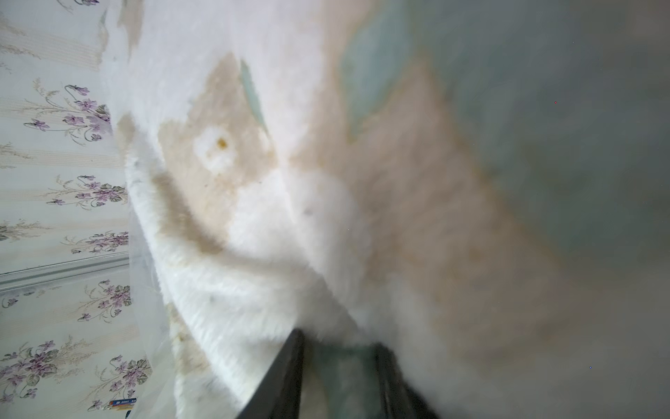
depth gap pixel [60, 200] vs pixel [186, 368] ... 15 inches
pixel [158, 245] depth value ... 4 inches
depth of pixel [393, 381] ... 3 inches
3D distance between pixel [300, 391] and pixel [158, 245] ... 3 inches
